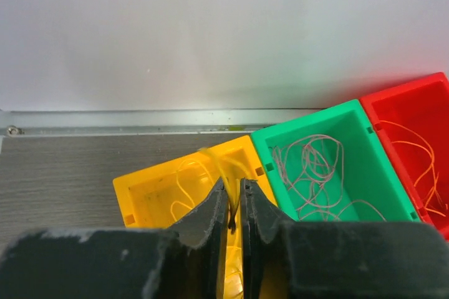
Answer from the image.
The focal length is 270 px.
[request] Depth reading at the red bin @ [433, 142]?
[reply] about 12.8 inches
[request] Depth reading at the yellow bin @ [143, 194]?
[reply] about 9.7 inches
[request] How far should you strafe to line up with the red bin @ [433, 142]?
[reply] right 9.3 inches
